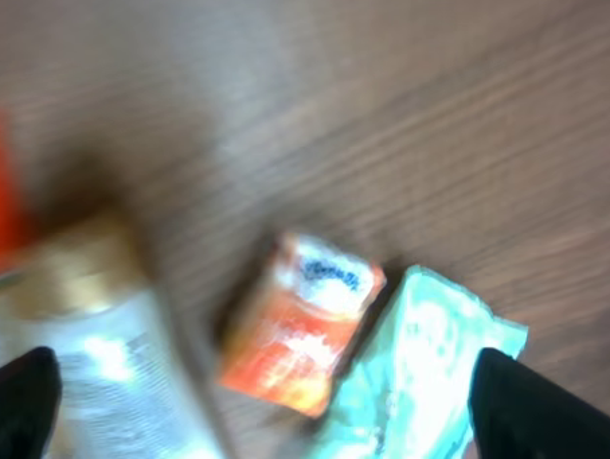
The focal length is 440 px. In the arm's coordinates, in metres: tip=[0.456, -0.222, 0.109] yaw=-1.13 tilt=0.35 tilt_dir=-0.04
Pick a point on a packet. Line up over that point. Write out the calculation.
Packet: at (315, 292)
Spot straight below the gripper: (217, 256)
Error right in the image ≈ 0.037 m
Error up in the image ≈ -0.008 m
Image right, in the arm's axes = (cos(yaw), sin(yaw)) = (cos(-1.13), sin(-1.13)) = (0.427, -0.904)
Image up, in the arm's axes = (-sin(yaw), cos(yaw)) = (0.904, 0.427)
Move = error right * image right + error up * image up = 0.037 * (0.427, -0.904) + (-0.008) * (0.904, 0.427) = (0.009, -0.037) m
New position = tip + move = (0.456, -0.222) + (0.009, -0.037) = (0.465, -0.259) m
Length of the move = sqrt(0.009^2 + (-0.037)^2) = 0.038 m
Lined up already (within 0.02 m)? 0.038 >= 0.02, so no
